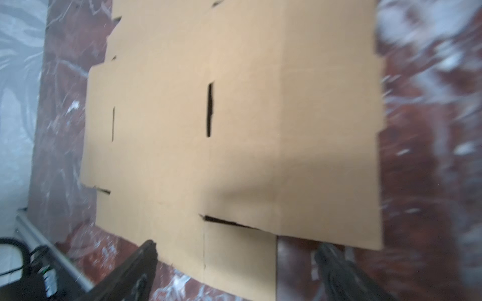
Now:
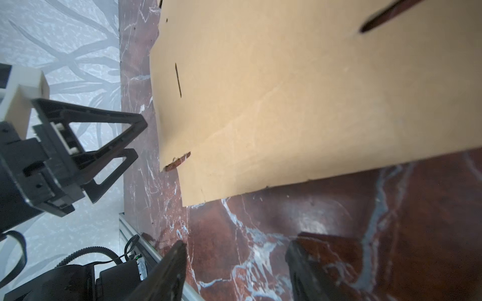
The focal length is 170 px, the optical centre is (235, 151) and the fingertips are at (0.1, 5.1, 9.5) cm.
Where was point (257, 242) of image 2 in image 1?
[178, 273]
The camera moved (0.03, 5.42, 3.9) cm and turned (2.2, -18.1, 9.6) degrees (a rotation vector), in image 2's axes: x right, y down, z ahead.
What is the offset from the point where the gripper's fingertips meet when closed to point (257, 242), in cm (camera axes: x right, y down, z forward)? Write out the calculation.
Same point in image 1: (178, 273)
Lens distortion: small, but non-square pixels can throw off triangulation
Depth ≈ 11.6 cm
Right of the camera ≈ 1.5 cm
Down from the camera ≈ 5.8 cm
From the fingertips = (right, down, depth) - fingertips = (1.5, 5.8, 11.6) - (0.1, 5.1, 9.5) = (1.4, 0.7, 2.1) cm
Would the fingertips close on that exact spot? no
